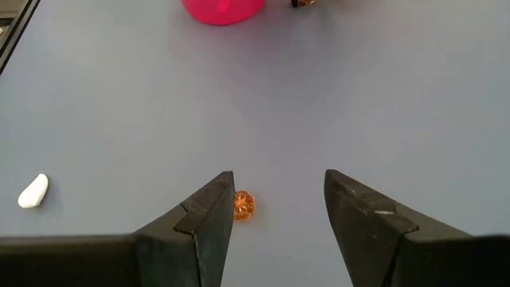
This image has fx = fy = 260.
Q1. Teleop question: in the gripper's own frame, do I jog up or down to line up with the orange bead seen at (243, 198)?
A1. Down.

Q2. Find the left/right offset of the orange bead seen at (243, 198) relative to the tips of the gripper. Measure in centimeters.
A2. 1.7 cm to the left.

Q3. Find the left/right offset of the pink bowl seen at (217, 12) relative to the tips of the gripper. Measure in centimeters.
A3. 4.8 cm to the left.

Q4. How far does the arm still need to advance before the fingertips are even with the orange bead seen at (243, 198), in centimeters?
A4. Approx. 7.7 cm.

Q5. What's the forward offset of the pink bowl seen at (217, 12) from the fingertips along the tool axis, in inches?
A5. Approx. 8.4 in.

